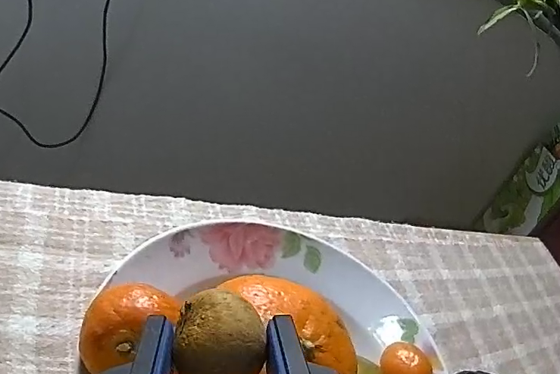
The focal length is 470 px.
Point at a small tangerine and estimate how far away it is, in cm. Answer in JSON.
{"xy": [408, 369], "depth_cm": 19.5}
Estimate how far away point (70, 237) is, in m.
0.24
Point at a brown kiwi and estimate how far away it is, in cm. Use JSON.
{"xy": [218, 339], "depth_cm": 11.1}
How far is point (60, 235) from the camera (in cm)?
23.9
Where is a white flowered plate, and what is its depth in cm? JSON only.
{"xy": [389, 305], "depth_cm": 23.8}
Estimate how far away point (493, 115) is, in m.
0.69
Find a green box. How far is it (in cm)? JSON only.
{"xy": [544, 180], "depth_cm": 75.2}
